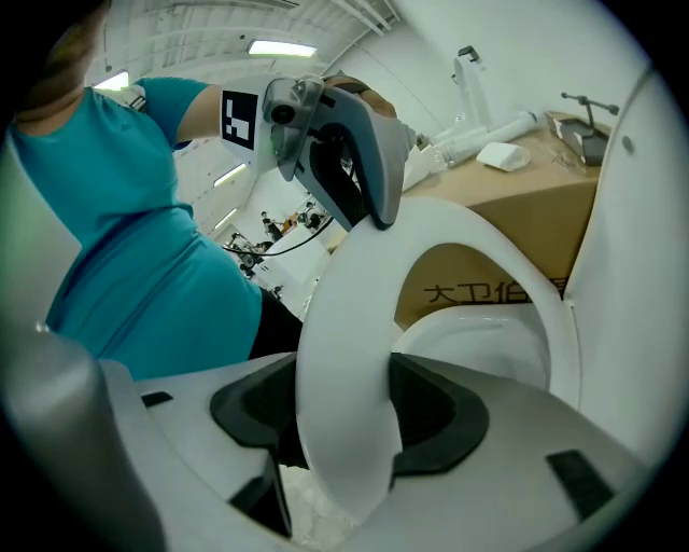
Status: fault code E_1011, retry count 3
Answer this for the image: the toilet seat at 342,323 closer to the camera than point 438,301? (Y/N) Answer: Y
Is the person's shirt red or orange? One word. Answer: Neither
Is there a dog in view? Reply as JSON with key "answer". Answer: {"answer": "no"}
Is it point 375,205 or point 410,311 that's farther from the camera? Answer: Point 410,311
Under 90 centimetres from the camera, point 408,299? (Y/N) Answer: Y
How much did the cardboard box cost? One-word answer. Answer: Unknown
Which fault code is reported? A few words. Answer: Fault code E_1011
